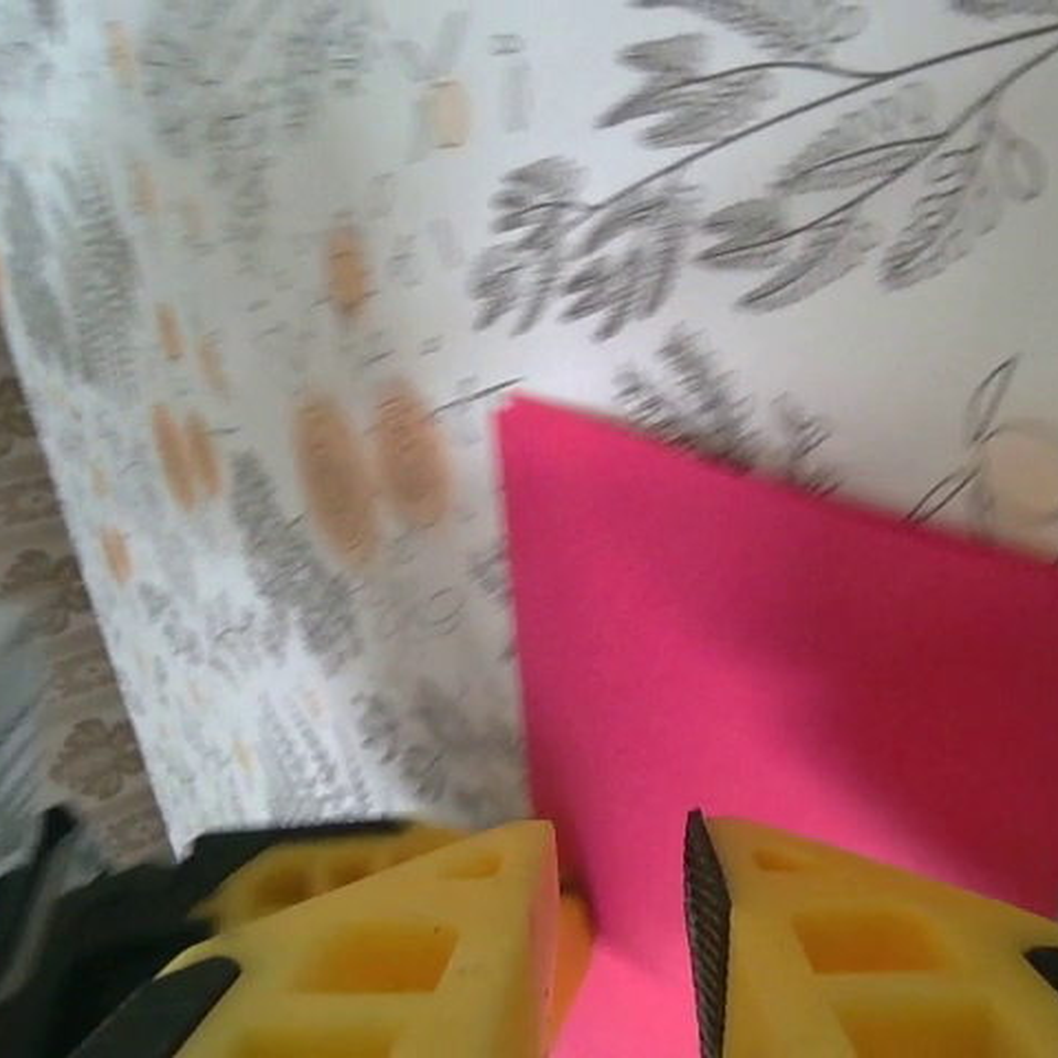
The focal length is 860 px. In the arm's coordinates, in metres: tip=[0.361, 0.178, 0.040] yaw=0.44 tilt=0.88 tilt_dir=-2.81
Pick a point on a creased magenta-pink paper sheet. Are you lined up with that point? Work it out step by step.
Creased magenta-pink paper sheet: at (827, 671)
Going straight down, the gripper lands at: (789, 757)
Gap right in the picture ≈ 0.006 m
Gap up in the picture ≈ 0.015 m
Picture right, in the arm's axes = (cos(yaw), sin(yaw)) = (cos(0.44), sin(0.44)) = (0.905, 0.426)
Picture up, in the arm's axes = (-sin(yaw), cos(yaw)) = (-0.426, 0.905)
Move = gap right × picture right + gap up × picture up = 0.006 × (0.905, 0.426) + 0.015 × (-0.426, 0.905) = (-0.001, 0.016) m
Target = tip + move = (0.361, 0.178) + (-0.001, 0.016) = (0.360, 0.194) m
Distance to move = √((-0.001)² + 0.016²) = 0.016 m
Lined up (within 0.02 m)? 0.016 < 0.02, so yes
